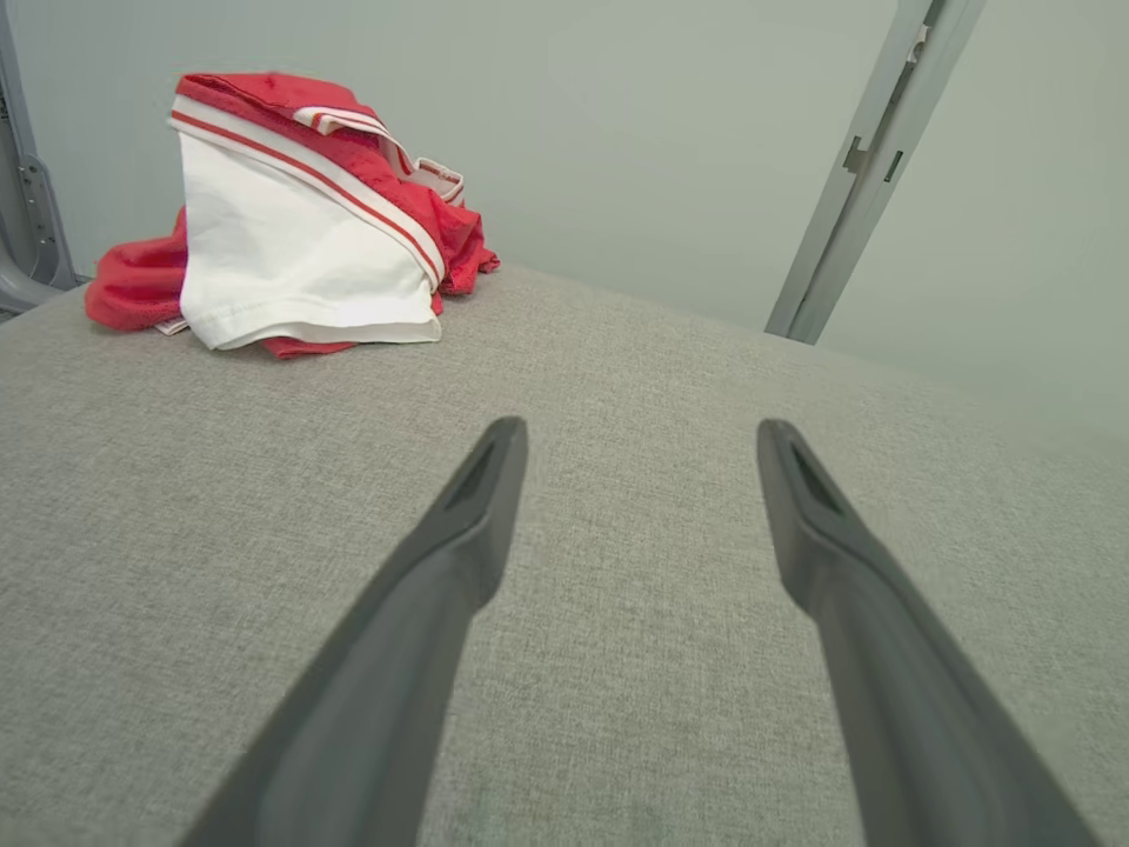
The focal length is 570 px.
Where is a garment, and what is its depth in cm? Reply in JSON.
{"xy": [333, 233], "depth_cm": 30.9}
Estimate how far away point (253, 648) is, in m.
0.172
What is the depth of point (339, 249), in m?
0.305
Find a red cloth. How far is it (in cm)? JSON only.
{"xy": [280, 101], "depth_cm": 28.2}
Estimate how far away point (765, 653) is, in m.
0.210
